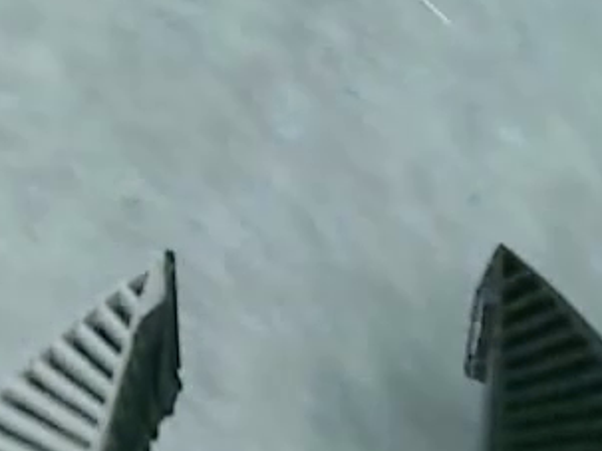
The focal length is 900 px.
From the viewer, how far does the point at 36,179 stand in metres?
0.280

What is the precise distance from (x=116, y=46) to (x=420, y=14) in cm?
10.1

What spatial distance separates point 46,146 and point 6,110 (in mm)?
17

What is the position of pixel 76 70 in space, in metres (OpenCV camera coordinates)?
(-0.072, -0.050, 0.285)

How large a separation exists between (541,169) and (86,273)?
0.150 meters

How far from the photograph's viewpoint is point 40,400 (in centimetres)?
10.1

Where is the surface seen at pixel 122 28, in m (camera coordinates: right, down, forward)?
(-0.058, -0.064, 0.289)

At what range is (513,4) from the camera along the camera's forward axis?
30.1 centimetres

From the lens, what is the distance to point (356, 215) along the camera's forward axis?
28.6 centimetres

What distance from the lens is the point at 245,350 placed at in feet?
0.906

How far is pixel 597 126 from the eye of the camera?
301 mm

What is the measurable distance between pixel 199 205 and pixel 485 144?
0.313ft

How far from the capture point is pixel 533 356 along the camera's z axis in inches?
4.38

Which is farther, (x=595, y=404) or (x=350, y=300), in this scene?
(x=350, y=300)

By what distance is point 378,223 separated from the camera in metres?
0.286

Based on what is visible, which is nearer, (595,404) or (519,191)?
(595,404)

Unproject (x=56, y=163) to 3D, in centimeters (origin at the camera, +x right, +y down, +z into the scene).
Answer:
(-7.7, -1.9, 28.1)

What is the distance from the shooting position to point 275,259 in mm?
280

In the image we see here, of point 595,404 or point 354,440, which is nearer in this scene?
point 595,404

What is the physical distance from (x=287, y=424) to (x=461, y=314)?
65mm
